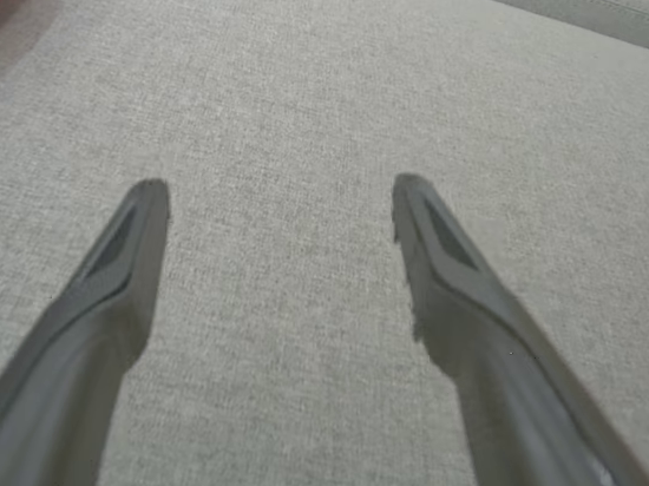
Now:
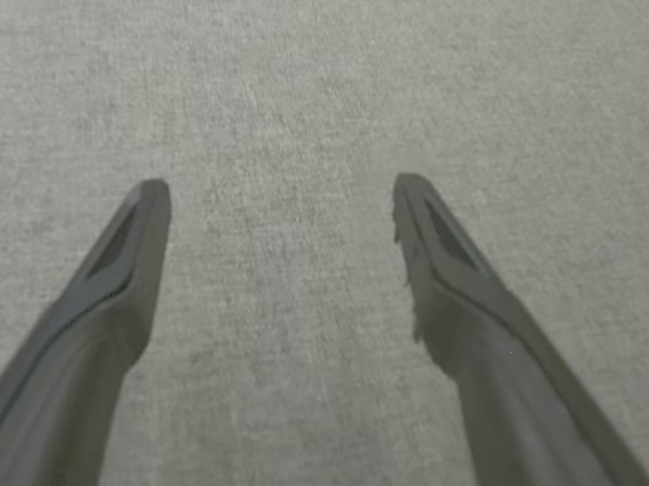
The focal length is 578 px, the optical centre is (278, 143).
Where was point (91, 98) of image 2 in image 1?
[344, 173]
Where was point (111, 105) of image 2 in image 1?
[357, 182]
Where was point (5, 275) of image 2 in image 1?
[286, 276]
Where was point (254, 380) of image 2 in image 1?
[434, 399]
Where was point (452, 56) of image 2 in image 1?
[606, 217]
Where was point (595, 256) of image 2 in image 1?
out of view
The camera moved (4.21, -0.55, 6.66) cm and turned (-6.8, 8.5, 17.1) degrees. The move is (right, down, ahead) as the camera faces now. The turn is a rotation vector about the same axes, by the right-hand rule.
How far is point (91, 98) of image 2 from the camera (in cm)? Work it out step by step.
Match in image 1: (344, 173)
Lens distortion: small
With the camera's turn undone = (344, 173) rotated by (6.8, -8.5, -17.1) degrees = (255, 97)
Disparity in x = 255 - 91 = 164 px
Pixels from centre = 255 - 278 = -23 px
Depth = (focal length × move right - pixels from centre × move ahead) / disparity = (578 × 4.21 - (-23) × 6.66) / 164 = (2433.38 - (-153.18)) / 164 = 2586.56 / 164 = 15.8 cm
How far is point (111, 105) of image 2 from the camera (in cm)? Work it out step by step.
Match in image 1: (357, 182)
Lens distortion: small
With the camera's turn undone = (357, 182) rotated by (6.8, -8.5, -17.1) degrees = (270, 102)
Disparity in x = 270 - 111 = 159 px
Pixels from centre = 270 - 278 = -8 px
Depth = (focal length × move right - pixels from centre × move ahead) / disparity = (578 × 4.21 - (-8) × 6.66) / 159 = (2433.38 - (-53.28)) / 159 = 2486.66 / 159 = 15.6 cm
